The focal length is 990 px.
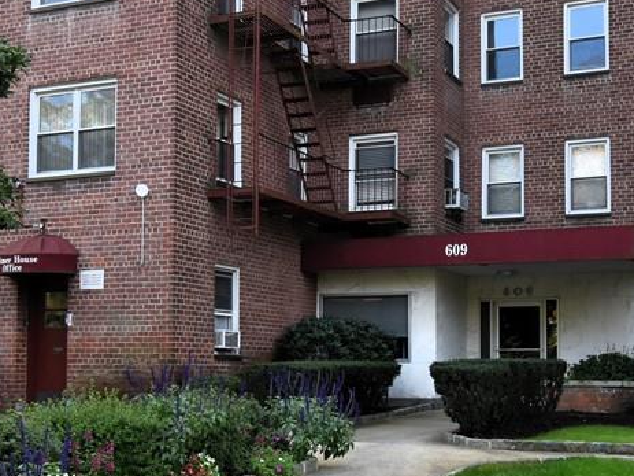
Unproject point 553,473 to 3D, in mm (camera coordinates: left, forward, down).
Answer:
(-2435, 9985, 2420)

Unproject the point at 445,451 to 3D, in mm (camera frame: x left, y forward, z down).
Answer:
(-1654, 12563, 2737)

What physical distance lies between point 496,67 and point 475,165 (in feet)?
7.36

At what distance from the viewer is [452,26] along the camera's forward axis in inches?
865

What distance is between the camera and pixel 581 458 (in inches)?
436

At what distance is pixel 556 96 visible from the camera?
20970 millimetres

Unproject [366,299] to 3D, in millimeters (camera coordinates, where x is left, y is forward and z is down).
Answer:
(-1031, 20349, 1271)

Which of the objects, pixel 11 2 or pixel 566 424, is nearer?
pixel 566 424

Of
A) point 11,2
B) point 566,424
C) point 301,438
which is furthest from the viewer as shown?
point 11,2

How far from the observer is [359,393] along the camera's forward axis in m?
16.9

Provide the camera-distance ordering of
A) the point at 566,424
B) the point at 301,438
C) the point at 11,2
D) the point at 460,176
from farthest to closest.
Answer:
the point at 460,176, the point at 11,2, the point at 566,424, the point at 301,438

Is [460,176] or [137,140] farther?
[460,176]

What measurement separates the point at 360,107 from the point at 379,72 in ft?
3.76

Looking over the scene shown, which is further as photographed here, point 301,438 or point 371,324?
point 371,324

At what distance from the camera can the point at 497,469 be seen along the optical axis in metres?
10.4

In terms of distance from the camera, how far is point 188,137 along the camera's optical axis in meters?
16.4

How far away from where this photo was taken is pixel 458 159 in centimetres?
2178

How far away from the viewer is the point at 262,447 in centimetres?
1059

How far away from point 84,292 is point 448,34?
10.1m

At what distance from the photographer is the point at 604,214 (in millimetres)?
20236

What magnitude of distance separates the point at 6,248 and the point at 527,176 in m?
10.6

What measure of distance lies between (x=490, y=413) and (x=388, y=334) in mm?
6435

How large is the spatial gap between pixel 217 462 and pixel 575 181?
12.9 m
